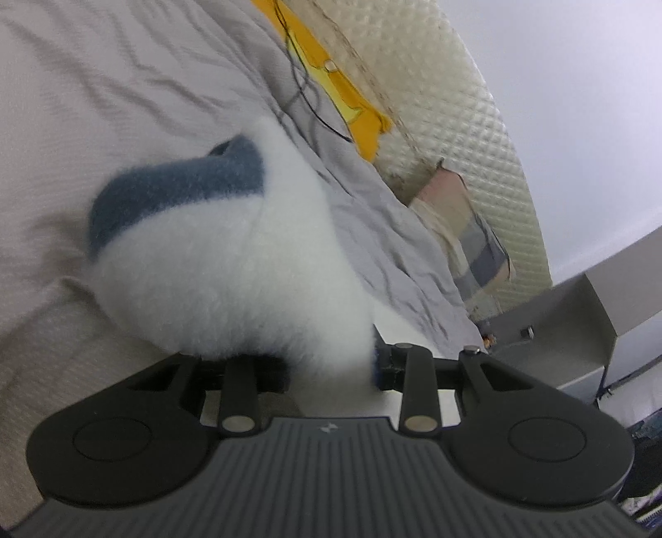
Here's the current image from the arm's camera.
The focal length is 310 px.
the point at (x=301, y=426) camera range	6.0 centimetres
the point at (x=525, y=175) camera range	114.5 centimetres
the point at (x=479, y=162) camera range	106.1 centimetres
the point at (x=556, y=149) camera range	104.7 centimetres
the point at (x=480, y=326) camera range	163.8 centimetres
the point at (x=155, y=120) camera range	25.6 centimetres
